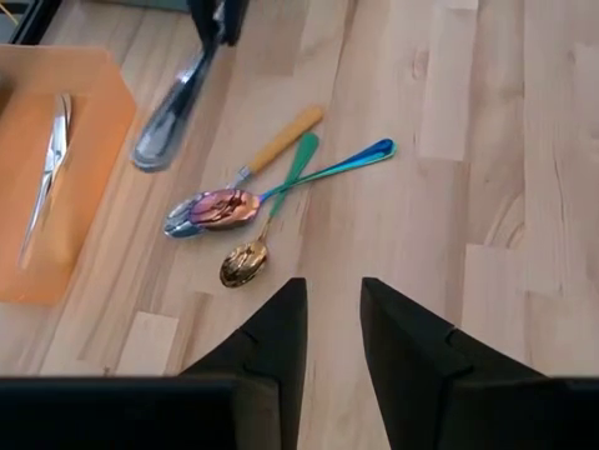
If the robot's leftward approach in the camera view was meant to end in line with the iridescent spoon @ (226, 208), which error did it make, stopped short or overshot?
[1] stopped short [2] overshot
[1]
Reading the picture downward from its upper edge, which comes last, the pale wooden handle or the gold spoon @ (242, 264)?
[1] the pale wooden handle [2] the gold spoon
[2]
